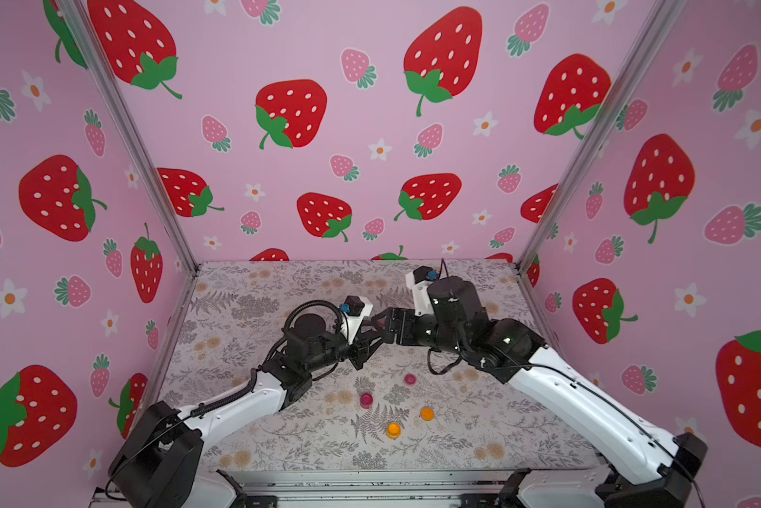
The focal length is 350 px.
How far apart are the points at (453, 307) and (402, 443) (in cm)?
48.0
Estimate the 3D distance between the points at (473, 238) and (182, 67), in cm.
96.7
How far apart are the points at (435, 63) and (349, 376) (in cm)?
80.0
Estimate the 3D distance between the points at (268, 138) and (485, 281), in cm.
83.1
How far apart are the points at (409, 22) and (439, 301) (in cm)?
63.8
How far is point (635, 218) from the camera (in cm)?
80.4
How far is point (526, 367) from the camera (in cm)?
46.3
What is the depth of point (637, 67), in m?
0.772
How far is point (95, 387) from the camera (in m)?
0.788
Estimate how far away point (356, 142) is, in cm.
94.7
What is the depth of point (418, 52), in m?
0.786
